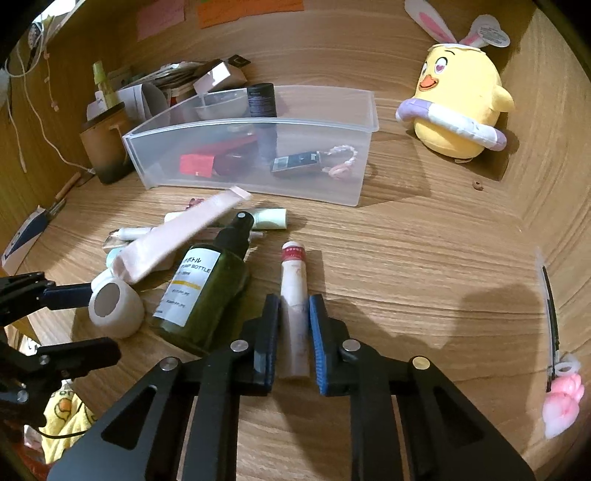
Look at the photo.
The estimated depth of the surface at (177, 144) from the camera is 183 millimetres.
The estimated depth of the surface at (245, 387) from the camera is 63 millimetres.
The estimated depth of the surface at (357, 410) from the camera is 50 millimetres.
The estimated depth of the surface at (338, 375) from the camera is 66 millimetres.
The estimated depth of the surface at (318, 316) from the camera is 95 millimetres.
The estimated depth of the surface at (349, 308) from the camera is 129 millimetres.
